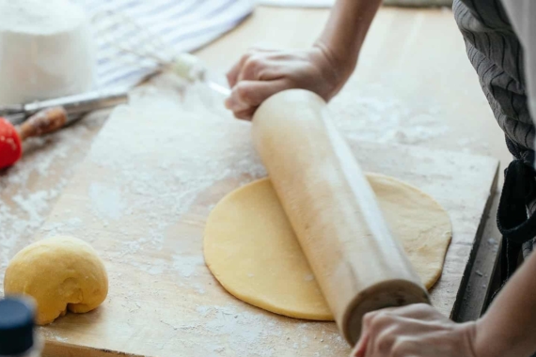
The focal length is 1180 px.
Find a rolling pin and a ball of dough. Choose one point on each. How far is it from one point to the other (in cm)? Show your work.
Rolling pin: at (339, 225), depth ≈ 90.5 cm
Ball of dough: at (58, 277), depth ≈ 87.6 cm
Offset across the image ≈ 21.6 cm
Depth offset = 90.5 − 87.6 = 2.9 cm
Total distance = √(offset across the image² + depth offset²) = √(21.6² + 2.9²) = 21.8 cm
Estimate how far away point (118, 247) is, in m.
0.978
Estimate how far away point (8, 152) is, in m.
1.090
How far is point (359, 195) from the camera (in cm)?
93.3
